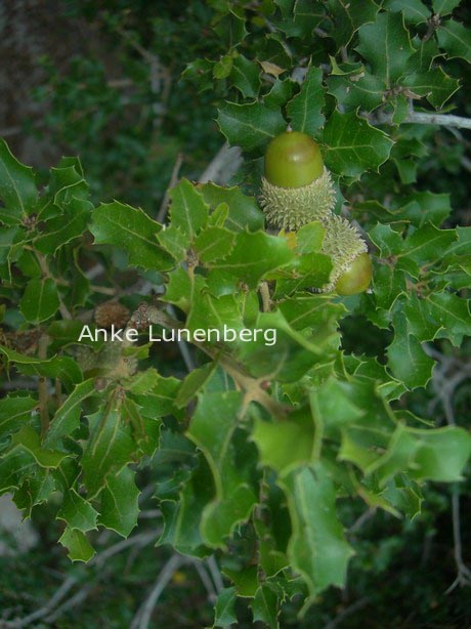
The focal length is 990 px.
Input: Range to the branch at (216, 355) (inches)? Leave out the unit.
Output: 11.0
Input: the depth at the surface at (114, 311) (inches)? Leave out the unit.
Output: 14.6
Input: i need the depth for the surface at (367, 419)
I need it in inches. Leave out the unit.
Output: 9.9
Input: More than 9 inches between the camera and the surface at (73, 413)?
Output: yes
Input: Check whether the distance from the camera to the surface at (344, 169) exceeds 20 inches.
Output: no
Input: Measure the straight-line distance from the surface at (73, 413) to the branch at (216, 355). I need it in inches. Leave out the unit.
Output: 2.3
